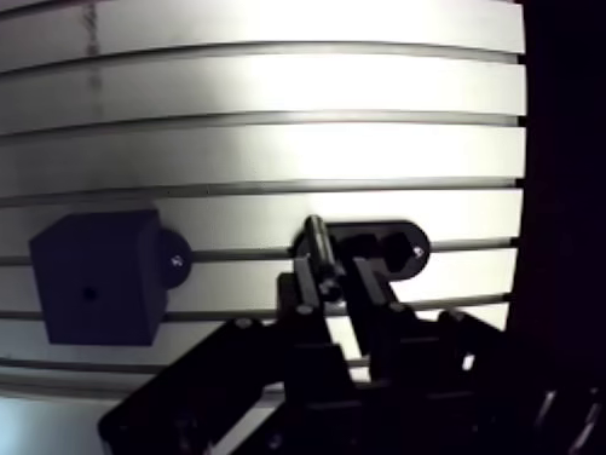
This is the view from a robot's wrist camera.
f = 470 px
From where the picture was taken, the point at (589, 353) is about 157 cm away.
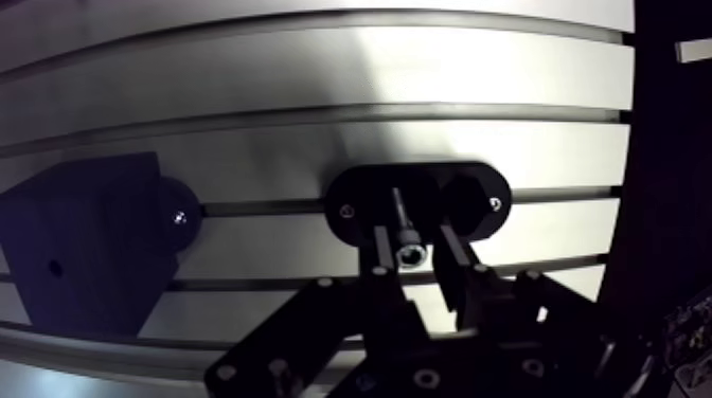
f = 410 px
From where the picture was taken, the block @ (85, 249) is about 16 cm away.
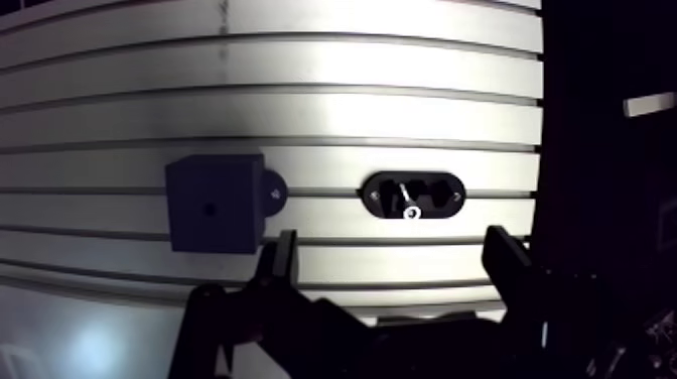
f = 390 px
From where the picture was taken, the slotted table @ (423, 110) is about 36 cm away.
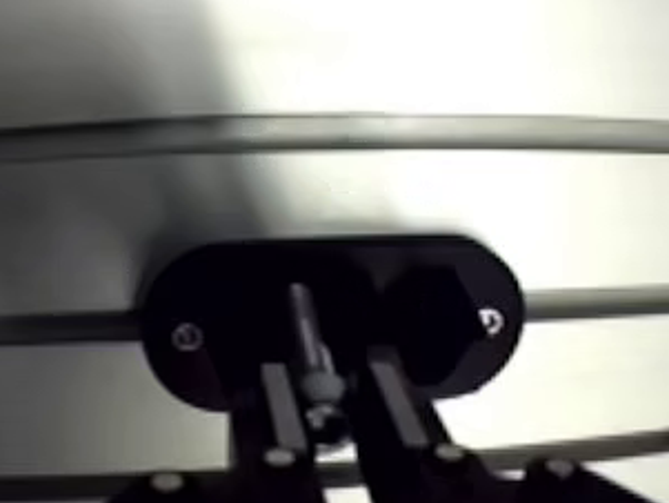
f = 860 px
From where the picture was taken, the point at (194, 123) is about 22 cm away.
